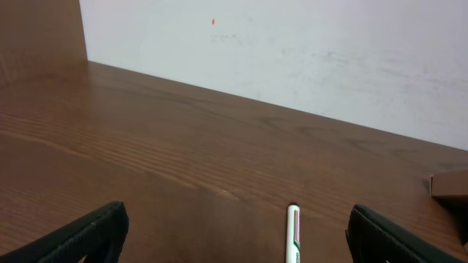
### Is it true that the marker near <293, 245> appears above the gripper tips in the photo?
no

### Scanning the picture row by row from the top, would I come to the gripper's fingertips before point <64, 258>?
yes

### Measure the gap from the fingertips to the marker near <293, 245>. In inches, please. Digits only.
7.9

